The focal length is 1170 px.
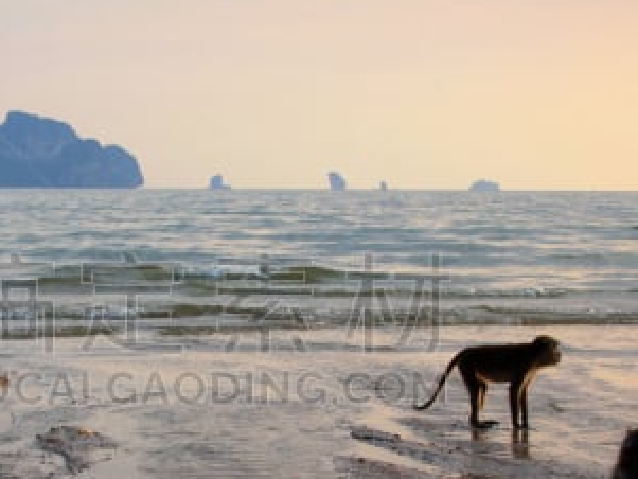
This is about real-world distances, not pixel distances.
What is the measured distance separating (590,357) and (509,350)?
17.3 feet

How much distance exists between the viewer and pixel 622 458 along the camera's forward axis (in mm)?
5828

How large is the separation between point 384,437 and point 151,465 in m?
2.39

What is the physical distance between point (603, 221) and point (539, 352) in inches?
2087

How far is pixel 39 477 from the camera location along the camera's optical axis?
26.3 ft

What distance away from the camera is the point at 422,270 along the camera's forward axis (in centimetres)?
3282

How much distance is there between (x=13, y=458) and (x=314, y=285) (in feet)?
62.5

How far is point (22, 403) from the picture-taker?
1113 centimetres

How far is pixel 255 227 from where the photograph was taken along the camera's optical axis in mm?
53264

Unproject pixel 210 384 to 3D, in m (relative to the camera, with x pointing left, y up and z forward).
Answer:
(1.19, -1.60, 12.72)

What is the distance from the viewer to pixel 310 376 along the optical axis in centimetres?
1360

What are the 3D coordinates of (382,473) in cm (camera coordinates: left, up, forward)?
(-47, -174, 866)

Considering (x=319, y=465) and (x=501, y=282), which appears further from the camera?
(x=501, y=282)

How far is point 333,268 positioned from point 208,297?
27.7 feet

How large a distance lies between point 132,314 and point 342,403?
32.3 feet

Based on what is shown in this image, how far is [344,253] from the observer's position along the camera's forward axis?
38632 mm

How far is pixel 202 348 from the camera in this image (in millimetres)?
16347

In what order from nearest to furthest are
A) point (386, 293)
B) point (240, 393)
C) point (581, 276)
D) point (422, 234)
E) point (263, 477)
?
point (263, 477) < point (240, 393) < point (386, 293) < point (581, 276) < point (422, 234)

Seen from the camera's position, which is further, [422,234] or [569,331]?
[422,234]

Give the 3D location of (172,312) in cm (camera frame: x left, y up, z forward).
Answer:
(270, -135, 2134)

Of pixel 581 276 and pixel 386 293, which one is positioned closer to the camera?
pixel 386 293

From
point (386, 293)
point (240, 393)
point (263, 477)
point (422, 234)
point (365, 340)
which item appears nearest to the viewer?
point (263, 477)

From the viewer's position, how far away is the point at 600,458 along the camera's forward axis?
969 cm
